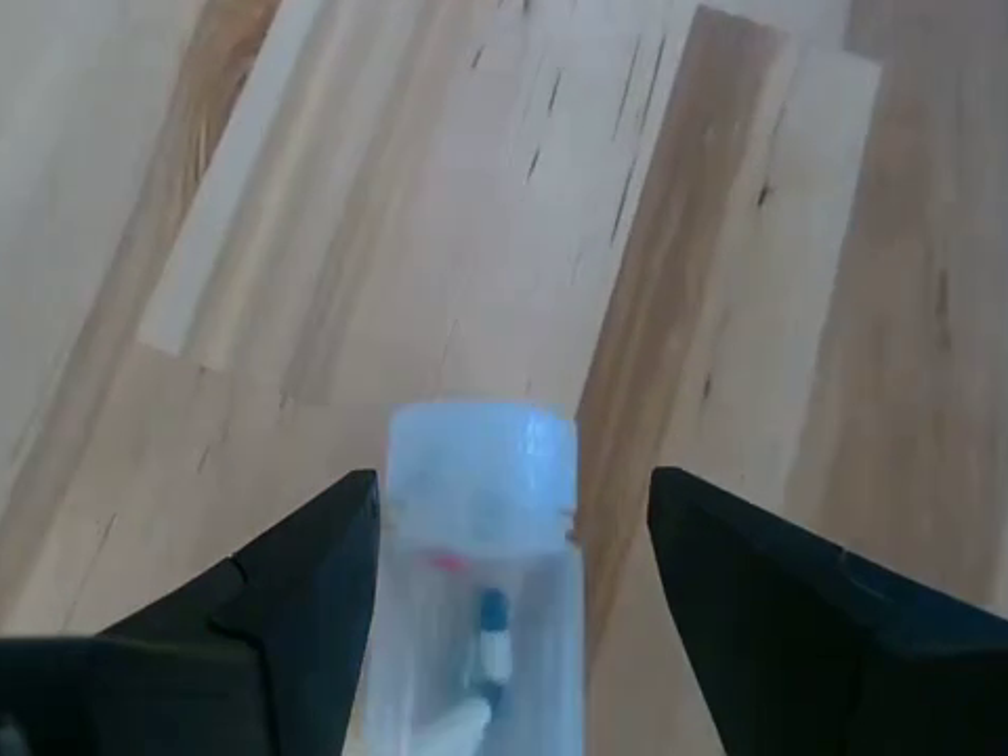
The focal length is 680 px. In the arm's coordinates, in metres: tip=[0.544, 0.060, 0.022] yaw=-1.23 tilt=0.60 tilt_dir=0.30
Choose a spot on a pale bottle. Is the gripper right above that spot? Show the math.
Pale bottle: pixel (479, 551)
Where the gripper would land: (526, 494)
Offset right in the picture ~ -0.007 m
Offset up in the picture ~ -0.009 m
Picture right, in the arm's axes = (cos(yaw), sin(yaw)) = (cos(-1.23), sin(-1.23)) = (0.334, -0.942)
Picture up, in the arm's axes = (-sin(yaw), cos(yaw)) = (0.942, 0.334)
Move = offset right * picture right + offset up * picture up = -0.007 * (0.334, -0.942) + (-0.009) * (0.942, 0.334) = (-0.011, 0.004) m
New position = tip + move = (0.544, 0.060) + (-0.011, 0.004) = (0.533, 0.064) m
Distance to move = sqrt((-0.011)**2 + 0.004**2) = 0.012 m
Lined up (within 0.02 m)? 0.012 < 0.02, so yes
